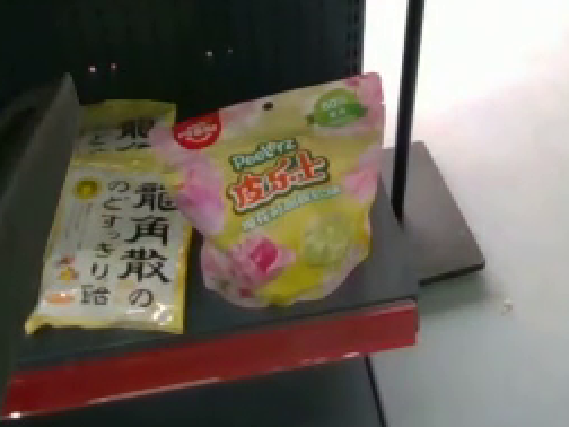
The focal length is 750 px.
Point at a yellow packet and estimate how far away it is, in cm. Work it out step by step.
Pixel: (272, 161)
Edges: (193, 222), (377, 176)
Span in pixels = √((377 − 193)² + (222 − 176)²) = 190 px
True span ≈ 15.0 cm
Distance from the camera = focal length × true span / span in pixels = 750 × 15.0 / 190 = 59.2 cm
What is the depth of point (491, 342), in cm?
123.3
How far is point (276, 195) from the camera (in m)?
0.58
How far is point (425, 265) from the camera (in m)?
1.29
